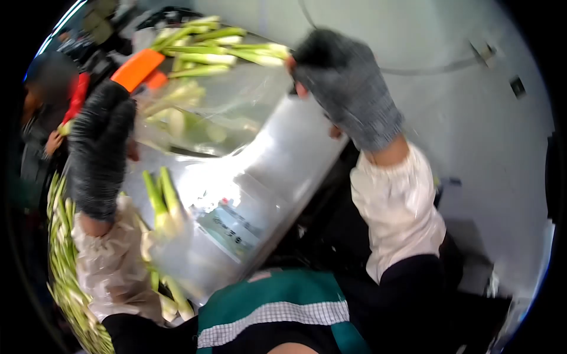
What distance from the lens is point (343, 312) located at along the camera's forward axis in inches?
7.07

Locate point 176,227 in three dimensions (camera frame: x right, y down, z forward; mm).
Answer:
(-301, 138, 432)

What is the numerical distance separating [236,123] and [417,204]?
245 mm

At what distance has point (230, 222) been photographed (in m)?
0.475

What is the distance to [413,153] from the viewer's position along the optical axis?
0.146m

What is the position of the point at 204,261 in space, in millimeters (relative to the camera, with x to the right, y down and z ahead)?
(-214, 228, 424)

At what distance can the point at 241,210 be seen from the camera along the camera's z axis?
0.491 m

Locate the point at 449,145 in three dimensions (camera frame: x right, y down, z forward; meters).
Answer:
(0.592, -0.119, 0.433)

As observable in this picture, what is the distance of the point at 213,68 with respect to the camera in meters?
0.548

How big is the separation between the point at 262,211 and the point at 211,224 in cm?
14.9

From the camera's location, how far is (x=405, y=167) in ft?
0.480

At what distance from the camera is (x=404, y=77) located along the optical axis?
1.492 ft

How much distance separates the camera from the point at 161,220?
42.3 cm

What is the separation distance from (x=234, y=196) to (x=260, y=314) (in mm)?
371

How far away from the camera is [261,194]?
0.506m
